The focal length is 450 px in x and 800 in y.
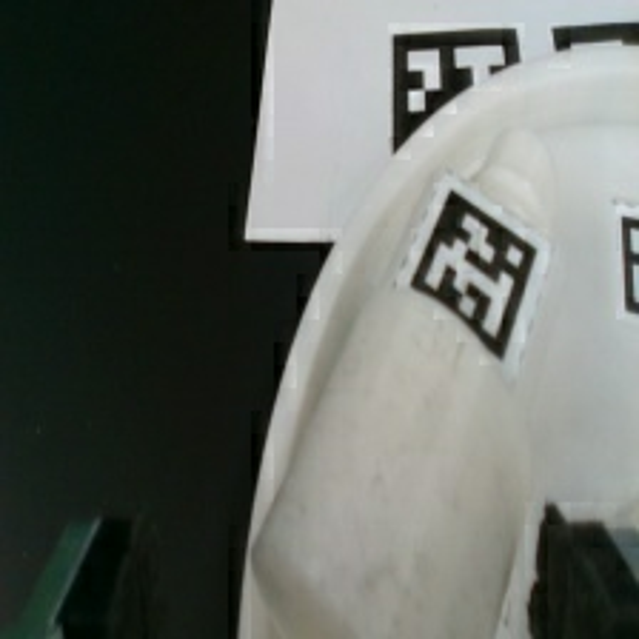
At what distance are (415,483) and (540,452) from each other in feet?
0.190

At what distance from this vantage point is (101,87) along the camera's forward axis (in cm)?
19.3

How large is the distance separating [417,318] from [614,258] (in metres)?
0.082

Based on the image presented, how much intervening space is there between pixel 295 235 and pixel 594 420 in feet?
0.314

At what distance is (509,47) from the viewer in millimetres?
175

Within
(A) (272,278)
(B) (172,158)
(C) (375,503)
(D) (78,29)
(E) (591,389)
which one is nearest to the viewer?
(C) (375,503)

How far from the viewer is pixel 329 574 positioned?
7.9 centimetres

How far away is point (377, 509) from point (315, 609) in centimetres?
1.5

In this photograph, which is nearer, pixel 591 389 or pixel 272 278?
pixel 591 389

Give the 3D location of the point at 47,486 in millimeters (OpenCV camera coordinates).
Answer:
(-84, 29, 137)

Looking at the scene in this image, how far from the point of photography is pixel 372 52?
0.182 meters

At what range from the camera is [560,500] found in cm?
11.7

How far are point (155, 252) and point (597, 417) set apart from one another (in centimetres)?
14.3

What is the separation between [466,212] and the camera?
0.106 m

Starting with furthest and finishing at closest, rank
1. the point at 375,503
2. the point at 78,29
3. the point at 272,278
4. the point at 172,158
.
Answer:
the point at 78,29 > the point at 172,158 > the point at 272,278 > the point at 375,503

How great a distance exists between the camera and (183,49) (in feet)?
0.641

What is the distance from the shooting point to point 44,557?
130mm

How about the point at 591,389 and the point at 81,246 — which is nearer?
the point at 591,389

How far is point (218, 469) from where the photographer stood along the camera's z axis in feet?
0.435

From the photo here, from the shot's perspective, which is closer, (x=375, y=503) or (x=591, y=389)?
(x=375, y=503)

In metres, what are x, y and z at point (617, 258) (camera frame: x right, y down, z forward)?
(0.089, -0.010, 0.138)

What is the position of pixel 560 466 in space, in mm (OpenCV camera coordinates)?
(63, 23, 120)
